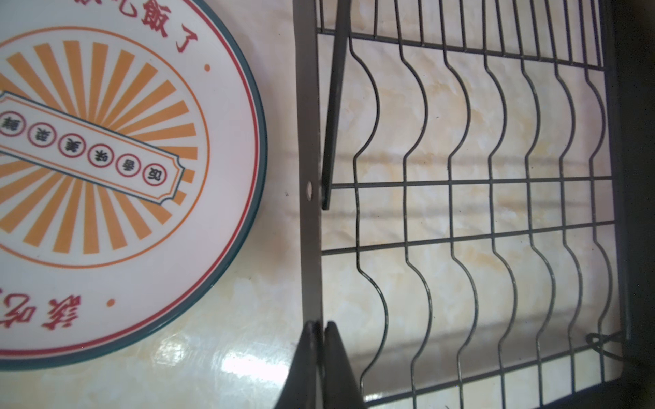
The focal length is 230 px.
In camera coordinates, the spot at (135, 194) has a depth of 133 millimeters.
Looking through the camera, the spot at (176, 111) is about 139 millimeters away.
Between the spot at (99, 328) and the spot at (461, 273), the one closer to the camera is the spot at (99, 328).
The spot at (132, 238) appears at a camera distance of 132 millimeters.
